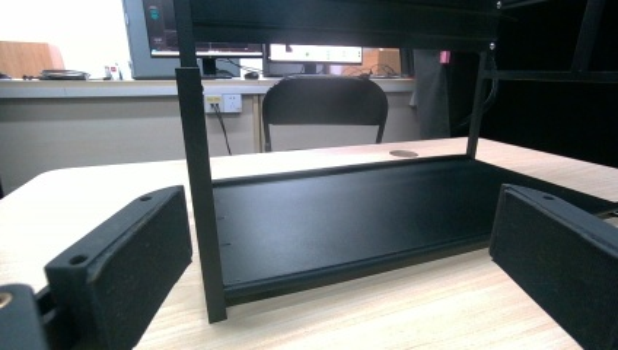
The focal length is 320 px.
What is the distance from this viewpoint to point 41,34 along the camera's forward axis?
2.841 meters

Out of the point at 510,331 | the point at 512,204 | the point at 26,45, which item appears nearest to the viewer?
the point at 512,204

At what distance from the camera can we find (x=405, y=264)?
0.939ft

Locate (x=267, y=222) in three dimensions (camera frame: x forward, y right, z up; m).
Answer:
(0.351, -0.045, -0.051)

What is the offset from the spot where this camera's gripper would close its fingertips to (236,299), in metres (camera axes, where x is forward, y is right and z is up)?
(0.123, -0.063, -0.085)

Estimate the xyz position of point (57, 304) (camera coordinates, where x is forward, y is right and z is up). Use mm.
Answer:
(61, -49, -25)

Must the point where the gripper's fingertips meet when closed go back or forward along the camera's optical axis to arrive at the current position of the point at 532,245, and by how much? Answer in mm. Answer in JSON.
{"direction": "back", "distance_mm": 37}

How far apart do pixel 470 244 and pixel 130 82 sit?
146.4 cm

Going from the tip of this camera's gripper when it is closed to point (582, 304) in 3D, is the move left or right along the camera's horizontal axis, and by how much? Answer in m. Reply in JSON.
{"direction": "right", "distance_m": 0.046}

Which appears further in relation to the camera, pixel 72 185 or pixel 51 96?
pixel 51 96

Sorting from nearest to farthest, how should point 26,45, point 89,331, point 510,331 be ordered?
1. point 89,331
2. point 510,331
3. point 26,45

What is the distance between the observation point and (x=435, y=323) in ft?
0.713

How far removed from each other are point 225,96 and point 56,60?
8.305ft

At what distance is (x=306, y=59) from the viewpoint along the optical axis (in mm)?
1902

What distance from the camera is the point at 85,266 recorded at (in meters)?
0.061

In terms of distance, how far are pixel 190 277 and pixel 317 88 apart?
3.134 ft

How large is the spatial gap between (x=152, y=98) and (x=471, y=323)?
149.6 centimetres

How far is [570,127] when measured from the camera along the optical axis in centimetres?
117.0

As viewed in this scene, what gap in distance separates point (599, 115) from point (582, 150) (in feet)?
0.424

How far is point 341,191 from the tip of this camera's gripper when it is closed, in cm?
33.4

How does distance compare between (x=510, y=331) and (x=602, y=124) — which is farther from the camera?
(x=602, y=124)

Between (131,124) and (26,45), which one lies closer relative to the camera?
(131,124)

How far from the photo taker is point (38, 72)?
2.919 metres

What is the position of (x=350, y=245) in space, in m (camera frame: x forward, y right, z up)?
(0.303, 0.040, -0.067)

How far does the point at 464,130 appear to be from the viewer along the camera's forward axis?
159.1cm

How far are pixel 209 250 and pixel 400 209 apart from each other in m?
0.252

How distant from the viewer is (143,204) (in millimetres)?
85
